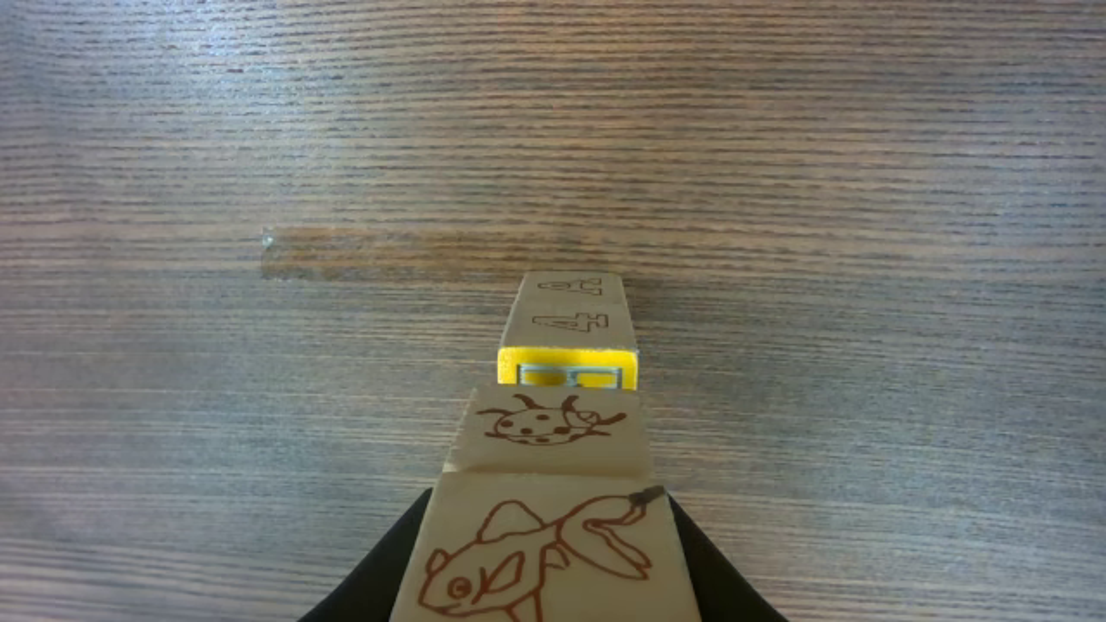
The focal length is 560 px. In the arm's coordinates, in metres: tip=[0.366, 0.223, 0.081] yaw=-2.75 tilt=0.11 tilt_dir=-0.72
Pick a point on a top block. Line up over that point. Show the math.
Top block: pixel (571, 344)
Going straight down, the gripper lands at: (562, 325)
Gap right in the picture ≈ 0.003 m
Gap up in the picture ≈ 0.018 m, after correcting for the viewing angle (in raw pixels, the point is below the landing spot)
Picture right, in the arm's axes = (cos(yaw), sin(yaw)) = (cos(-2.75), sin(-2.75)) = (-0.924, -0.382)
Picture up, in the arm's axes = (-sin(yaw), cos(yaw)) = (0.382, -0.924)
Move = gap right × picture right + gap up × picture up = 0.003 × (-0.924, -0.382) + 0.018 × (0.382, -0.924) = (0.004, -0.018) m
New position = tip + move = (0.366, 0.223) + (0.004, -0.018) = (0.370, 0.205) m
Length of the move = √(0.004² + (-0.018)²) = 0.018 m
Lined up to begin with (within 0.02 m)? 0.018 < 0.02, so yes
